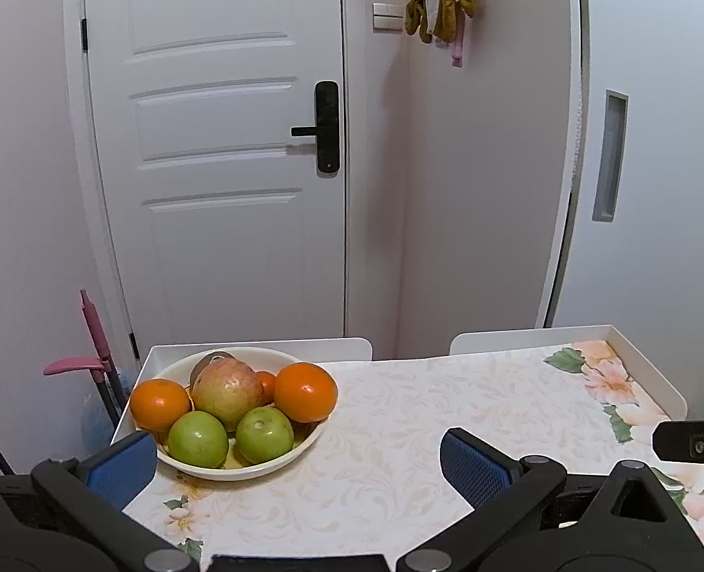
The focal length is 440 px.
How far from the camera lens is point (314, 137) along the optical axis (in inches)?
50.27

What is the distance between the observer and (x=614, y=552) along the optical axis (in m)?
0.054

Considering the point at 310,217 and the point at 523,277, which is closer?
the point at 523,277

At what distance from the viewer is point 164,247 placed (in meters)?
1.340

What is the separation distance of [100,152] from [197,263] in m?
0.493

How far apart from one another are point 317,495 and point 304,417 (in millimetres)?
74

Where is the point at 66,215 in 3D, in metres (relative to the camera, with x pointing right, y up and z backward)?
(-0.823, 0.230, -1.089)

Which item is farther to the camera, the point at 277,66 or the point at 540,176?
the point at 277,66

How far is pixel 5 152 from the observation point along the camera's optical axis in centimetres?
76.3

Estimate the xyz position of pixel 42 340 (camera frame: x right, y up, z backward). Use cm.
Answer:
(-79.1, -12.2, -93.2)

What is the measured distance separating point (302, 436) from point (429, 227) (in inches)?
34.74

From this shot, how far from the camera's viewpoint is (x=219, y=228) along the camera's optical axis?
4.424ft

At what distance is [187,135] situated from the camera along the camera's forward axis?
121.3cm

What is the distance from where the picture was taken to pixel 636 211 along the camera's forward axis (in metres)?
0.617

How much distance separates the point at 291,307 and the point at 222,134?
62.0 centimetres

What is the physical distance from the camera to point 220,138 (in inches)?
48.66

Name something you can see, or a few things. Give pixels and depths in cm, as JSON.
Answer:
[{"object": "cream bowl", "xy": [246, 466], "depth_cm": 38.3}, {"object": "red-yellow apple", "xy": [228, 392], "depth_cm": 39.1}, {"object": "white door", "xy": [216, 160], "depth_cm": 126.1}]

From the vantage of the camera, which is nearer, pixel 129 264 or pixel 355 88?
pixel 355 88
